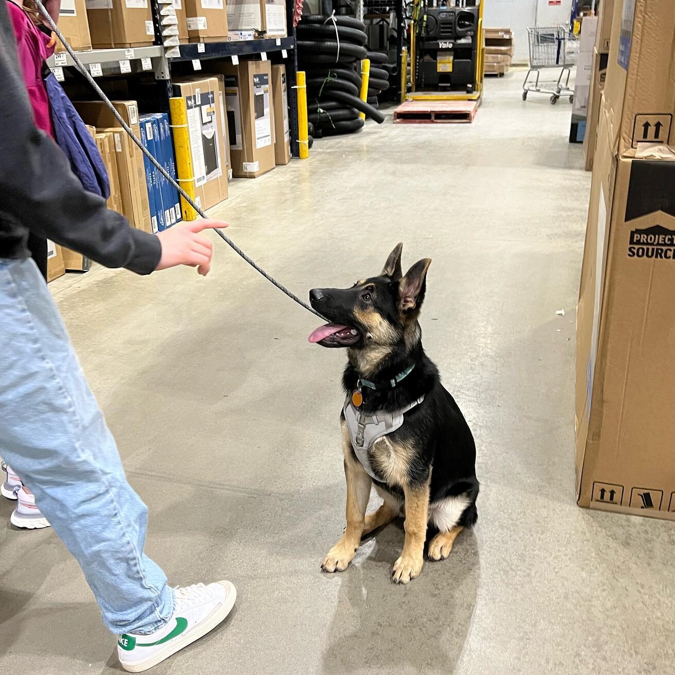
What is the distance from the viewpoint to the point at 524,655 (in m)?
1.39

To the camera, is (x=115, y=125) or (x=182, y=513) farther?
(x=115, y=125)

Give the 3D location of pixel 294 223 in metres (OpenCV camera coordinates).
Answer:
(-0.29, -0.77, 4.47)

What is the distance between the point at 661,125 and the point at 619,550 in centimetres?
102

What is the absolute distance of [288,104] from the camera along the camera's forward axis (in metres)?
6.41

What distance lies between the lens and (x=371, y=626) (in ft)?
4.82

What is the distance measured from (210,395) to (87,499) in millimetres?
1363

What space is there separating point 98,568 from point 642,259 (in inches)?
53.0

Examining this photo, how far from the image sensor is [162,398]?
7.95 feet

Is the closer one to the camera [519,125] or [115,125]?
[115,125]

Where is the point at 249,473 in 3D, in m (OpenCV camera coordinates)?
(-0.27, 0.41, 2.01)

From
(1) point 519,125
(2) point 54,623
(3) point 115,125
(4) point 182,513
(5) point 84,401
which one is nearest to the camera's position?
(5) point 84,401

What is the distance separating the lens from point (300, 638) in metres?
1.44

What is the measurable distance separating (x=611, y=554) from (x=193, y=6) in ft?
13.8

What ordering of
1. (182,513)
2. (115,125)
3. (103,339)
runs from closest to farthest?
(182,513)
(103,339)
(115,125)

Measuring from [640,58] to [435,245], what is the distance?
251 centimetres

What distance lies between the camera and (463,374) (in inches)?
100

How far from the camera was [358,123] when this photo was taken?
784cm

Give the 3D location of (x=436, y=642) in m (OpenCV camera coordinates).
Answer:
(0.21, 0.66, 1.43)

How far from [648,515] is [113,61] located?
3.40 meters

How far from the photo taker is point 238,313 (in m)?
3.13

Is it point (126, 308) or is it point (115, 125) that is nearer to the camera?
point (126, 308)

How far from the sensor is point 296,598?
61.0 inches
